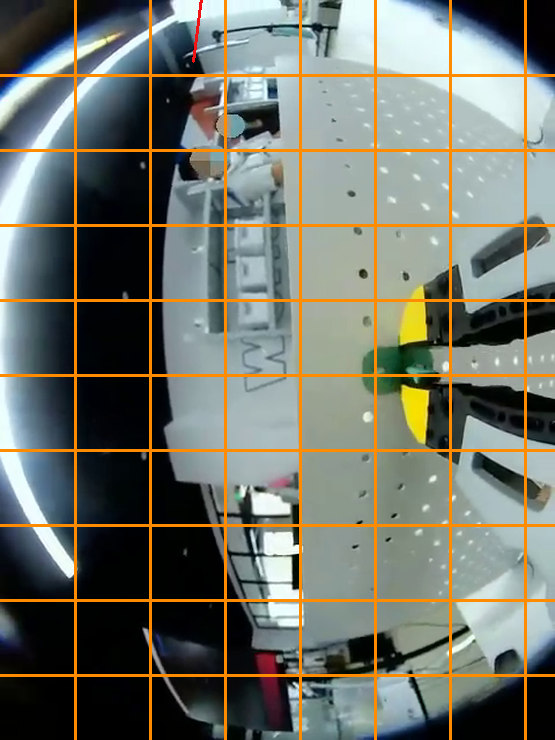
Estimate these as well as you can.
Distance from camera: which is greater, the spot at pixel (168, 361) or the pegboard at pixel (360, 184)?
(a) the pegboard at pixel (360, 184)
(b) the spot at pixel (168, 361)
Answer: b
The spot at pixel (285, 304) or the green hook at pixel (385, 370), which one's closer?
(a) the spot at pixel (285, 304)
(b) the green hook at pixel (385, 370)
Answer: b
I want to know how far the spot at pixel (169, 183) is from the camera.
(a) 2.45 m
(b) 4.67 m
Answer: a
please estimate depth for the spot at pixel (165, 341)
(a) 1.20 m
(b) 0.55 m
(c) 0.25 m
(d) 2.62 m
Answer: d
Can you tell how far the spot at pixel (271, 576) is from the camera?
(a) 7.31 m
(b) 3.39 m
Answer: b
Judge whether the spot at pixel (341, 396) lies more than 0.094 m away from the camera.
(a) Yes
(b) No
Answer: a
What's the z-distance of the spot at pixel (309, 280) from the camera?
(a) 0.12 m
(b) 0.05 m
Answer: a
